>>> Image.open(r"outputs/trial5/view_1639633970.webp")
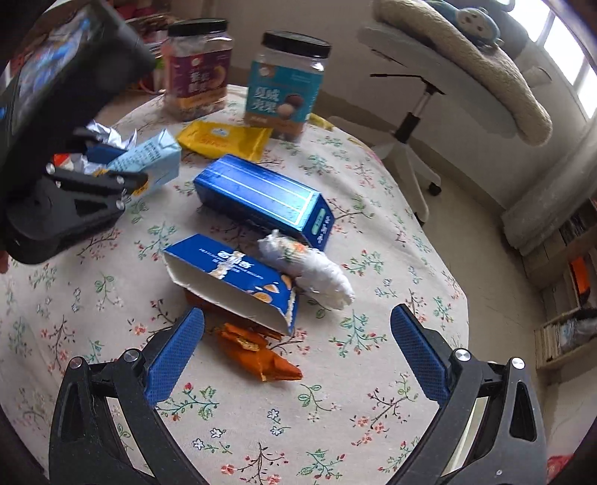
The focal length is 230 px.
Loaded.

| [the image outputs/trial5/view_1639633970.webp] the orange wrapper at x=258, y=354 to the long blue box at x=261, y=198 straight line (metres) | 0.128 |
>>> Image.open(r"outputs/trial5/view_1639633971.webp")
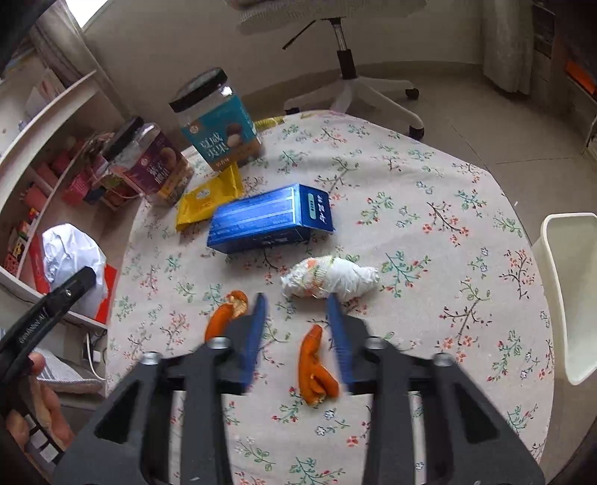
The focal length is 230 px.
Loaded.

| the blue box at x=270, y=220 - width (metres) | 0.058 |
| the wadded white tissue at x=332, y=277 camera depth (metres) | 0.192 |
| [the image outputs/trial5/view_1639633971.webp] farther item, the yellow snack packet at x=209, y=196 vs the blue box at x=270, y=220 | yellow snack packet |
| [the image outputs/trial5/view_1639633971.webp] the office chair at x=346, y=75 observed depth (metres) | 0.629 |
